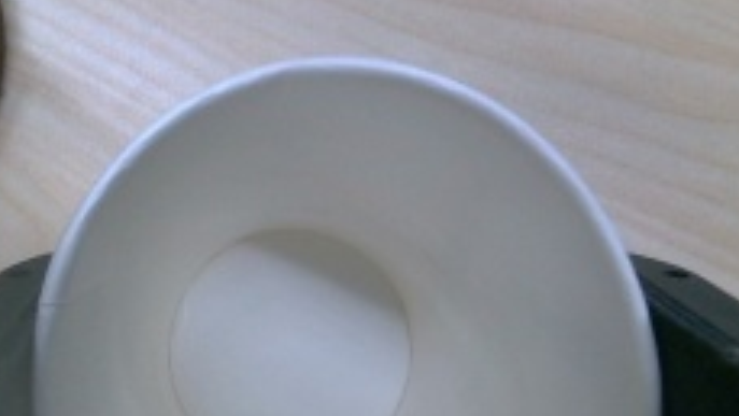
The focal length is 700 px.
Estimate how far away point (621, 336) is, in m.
0.083
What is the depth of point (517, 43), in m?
0.164
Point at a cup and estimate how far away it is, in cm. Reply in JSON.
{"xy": [301, 346], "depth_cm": 14.9}
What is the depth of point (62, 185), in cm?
16.1
